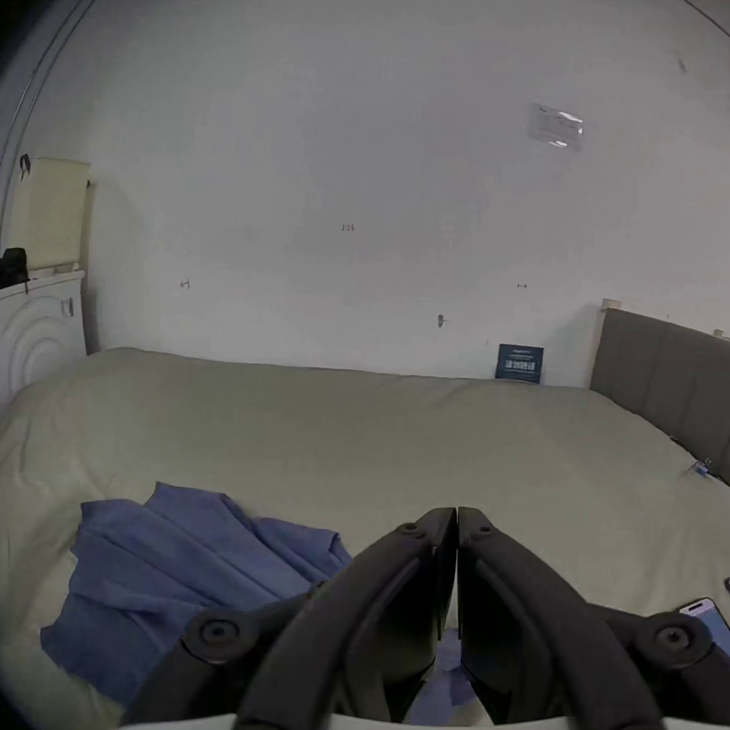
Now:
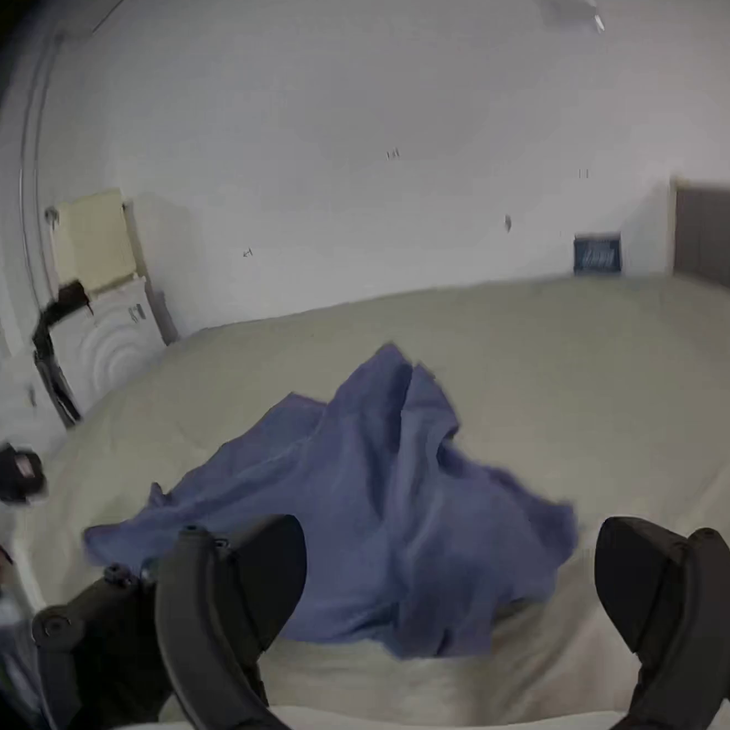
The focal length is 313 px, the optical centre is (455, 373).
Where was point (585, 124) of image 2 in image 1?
[535, 237]
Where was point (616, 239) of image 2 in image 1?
[539, 350]
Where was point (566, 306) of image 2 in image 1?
[480, 419]
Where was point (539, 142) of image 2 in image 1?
[488, 247]
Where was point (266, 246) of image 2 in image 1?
[204, 282]
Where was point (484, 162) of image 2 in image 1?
[431, 256]
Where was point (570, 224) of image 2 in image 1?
[498, 333]
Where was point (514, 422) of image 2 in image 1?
hidden
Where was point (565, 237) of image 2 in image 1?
[492, 344]
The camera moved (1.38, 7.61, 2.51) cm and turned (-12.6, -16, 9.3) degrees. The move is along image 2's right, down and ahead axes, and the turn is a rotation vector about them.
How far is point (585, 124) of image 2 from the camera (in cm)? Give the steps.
Match in image 1: (535, 237)
Lens distortion: too large to triangulate
Depth ≈ 75.6 cm
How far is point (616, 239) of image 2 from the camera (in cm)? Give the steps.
Match in image 1: (539, 350)
Lens distortion: too large to triangulate
Depth ≈ 94.3 cm
